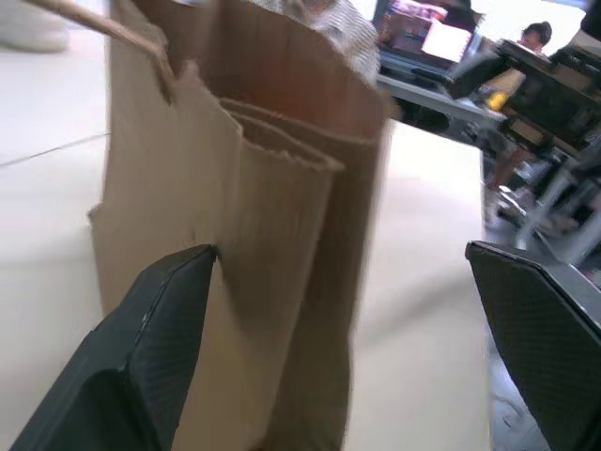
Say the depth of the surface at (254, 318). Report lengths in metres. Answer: Around 0.094 metres.
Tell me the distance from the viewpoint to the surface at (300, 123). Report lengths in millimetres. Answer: Around 82 millimetres.
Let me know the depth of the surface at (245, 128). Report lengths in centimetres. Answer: Around 8.7 centimetres.
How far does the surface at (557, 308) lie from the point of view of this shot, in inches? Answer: Around 2.6 inches.
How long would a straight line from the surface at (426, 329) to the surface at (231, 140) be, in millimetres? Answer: Around 230 millimetres.
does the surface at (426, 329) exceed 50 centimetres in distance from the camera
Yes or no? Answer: No.
